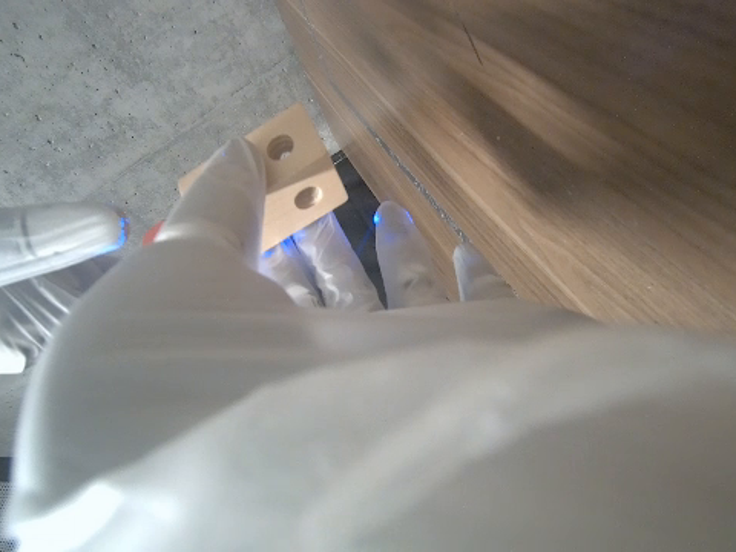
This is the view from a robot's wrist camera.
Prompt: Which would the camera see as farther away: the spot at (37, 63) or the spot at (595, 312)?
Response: spot at (37, 63)

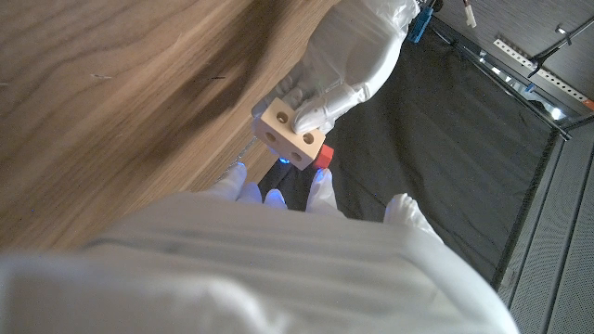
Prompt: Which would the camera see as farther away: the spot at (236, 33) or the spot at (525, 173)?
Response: spot at (525, 173)

